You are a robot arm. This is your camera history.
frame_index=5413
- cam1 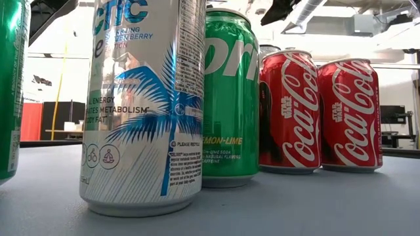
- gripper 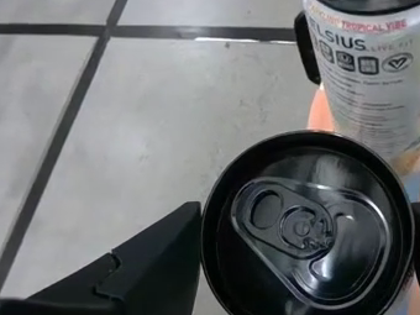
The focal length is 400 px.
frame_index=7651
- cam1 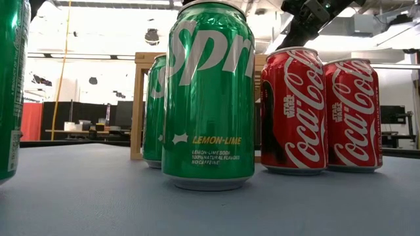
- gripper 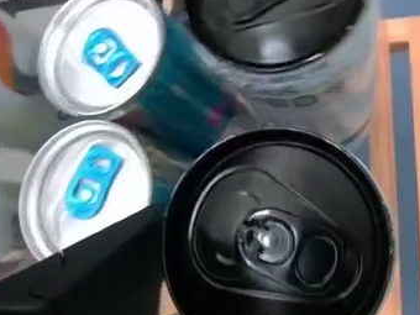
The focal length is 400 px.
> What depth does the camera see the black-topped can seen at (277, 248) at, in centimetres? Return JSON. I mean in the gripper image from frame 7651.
{"value_cm": 9.5}
